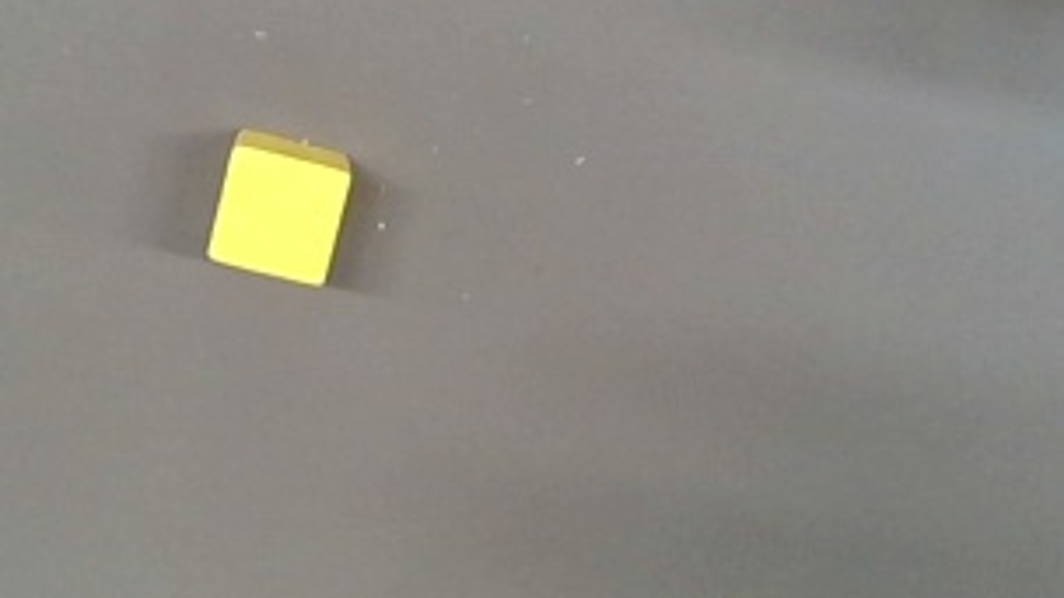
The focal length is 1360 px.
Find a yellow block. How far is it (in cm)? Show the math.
Pixel: (285, 190)
Edge pixels: (265, 274), (296, 142)
Span in the image = √((296 - 265)² + (274 - 142)²) = 136 px
True span ≈ 5.6 cm
Distance = focal length · true span / span in the image = 1360 · 5.6 / 136 = 56.0 cm
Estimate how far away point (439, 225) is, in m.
0.609
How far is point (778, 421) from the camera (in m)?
0.623
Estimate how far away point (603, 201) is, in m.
0.607
